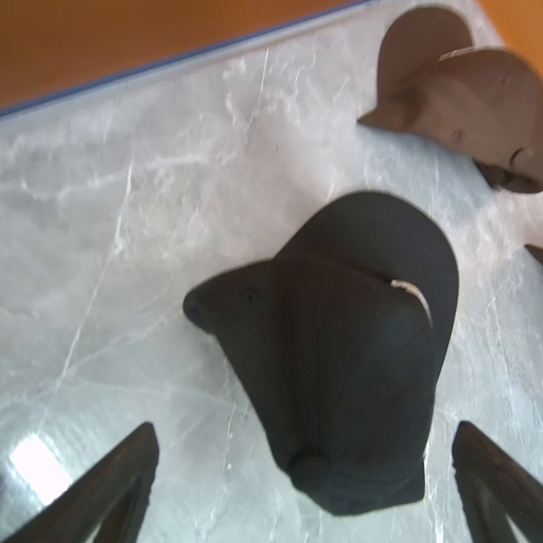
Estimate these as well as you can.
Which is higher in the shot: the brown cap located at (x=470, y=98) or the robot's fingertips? The brown cap located at (x=470, y=98) is higher in the shot.
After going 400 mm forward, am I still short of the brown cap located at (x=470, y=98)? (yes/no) No.
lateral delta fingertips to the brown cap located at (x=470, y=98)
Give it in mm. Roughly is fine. Roughly 125 mm right.
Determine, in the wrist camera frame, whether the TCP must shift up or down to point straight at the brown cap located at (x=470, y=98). Up, in its own frame.
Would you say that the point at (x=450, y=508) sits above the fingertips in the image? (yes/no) No.
